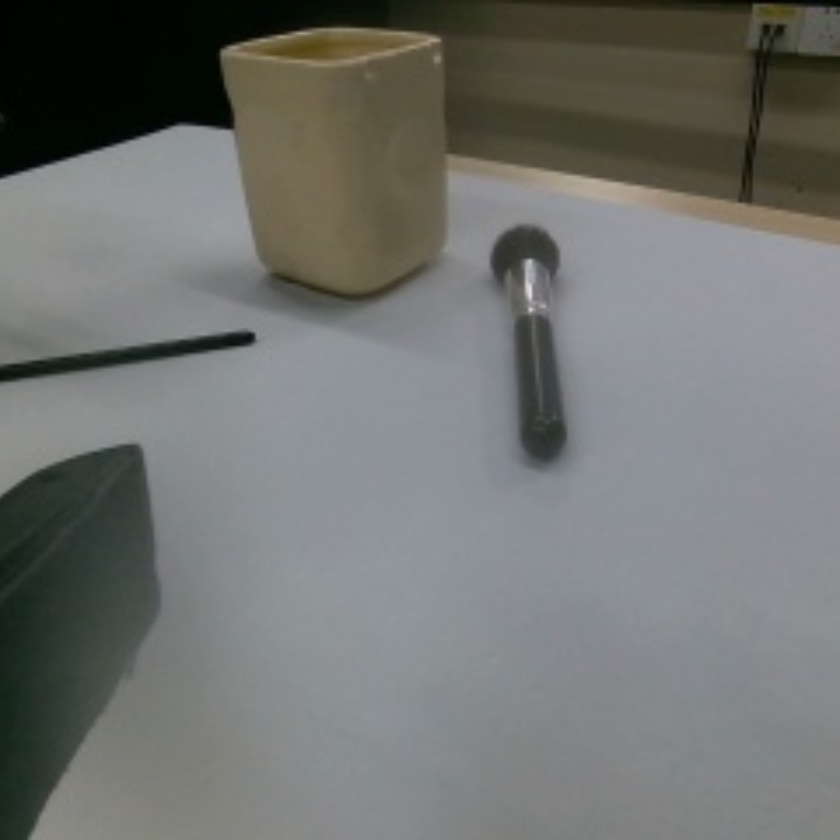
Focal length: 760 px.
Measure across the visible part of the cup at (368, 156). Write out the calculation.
True size ≈ 9.5 cm
Opposite edges: (244, 177), (441, 145)
Size in the image = √((441 - 244)² + (177 - 145)²) = 200 px
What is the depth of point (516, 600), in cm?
21.2
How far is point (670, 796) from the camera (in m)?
0.165
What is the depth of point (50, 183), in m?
0.550
